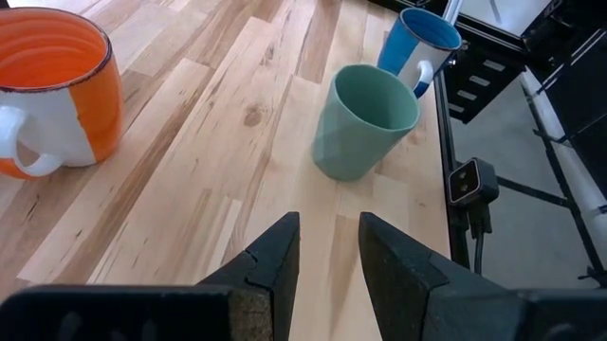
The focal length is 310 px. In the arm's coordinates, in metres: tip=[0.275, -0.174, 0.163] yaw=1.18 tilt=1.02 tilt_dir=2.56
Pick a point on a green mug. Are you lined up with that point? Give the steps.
Green mug: pixel (342, 157)
Where the gripper would land if it went straight down: (255, 322)
Gap right in the image ≈ 0.064 m
Gap up in the image ≈ 0.146 m
Image right, in the arm's axes = (cos(yaw), sin(yaw)) = (cos(1.18), sin(1.18)) = (0.381, 0.925)
Image up, in the arm's axes = (-sin(yaw), cos(yaw)) = (-0.925, 0.381)
Move = gap right × image right + gap up × image up = 0.064 × (0.381, 0.925) + 0.146 × (-0.925, 0.381) = (-0.111, 0.115) m
Target = tip + move = (0.275, -0.174) + (-0.111, 0.115) = (0.164, -0.059) m
Length of the move = √((-0.111)² + 0.115²) = 0.160 m
Lined up (within 0.02 m)? 0.160 ≥ 0.02, so no
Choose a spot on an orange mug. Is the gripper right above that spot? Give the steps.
Orange mug: pixel (62, 65)
Where the gripper would land if it went straight down: (255, 322)
Gap right in the image ≈ -0.190 m
Gap up in the image ≈ 0.173 m
Image right, in the arm's axes = (cos(yaw), sin(yaw)) = (cos(1.18), sin(1.18)) = (0.381, 0.925)
Image up, in the arm's axes = (-sin(yaw), cos(yaw)) = (-0.925, 0.381)
Move = gap right × image right + gap up × image up = -0.190 × (0.381, 0.925) + 0.173 × (-0.925, 0.381) = (-0.232, -0.110) m
Target = tip + move = (0.275, -0.174) + (-0.232, -0.110) = (0.043, -0.284) m
Length of the move = √((-0.232)² + (-0.110)²) = 0.257 m
Lined up (within 0.02 m)? 0.257 ≥ 0.02, so no
